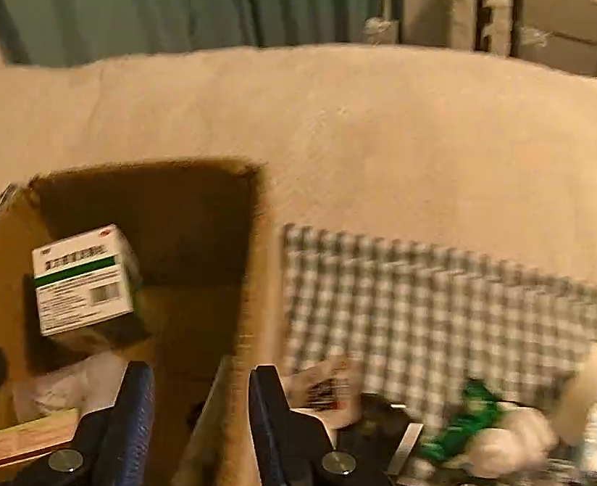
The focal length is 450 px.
Looking through the camera, the spot at pixel (328, 186) is about 47.8 centimetres away.
The camera's distance to the spot at pixel (412, 69) comes out to 57.5 centimetres.
Of the spot at pixel (126, 22) and the spot at pixel (243, 261), the one in front from the camera's view is the spot at pixel (243, 261).
Ranking the spot at pixel (169, 371) and the spot at pixel (80, 384) by depth, the farther comes out as the spot at pixel (169, 371).
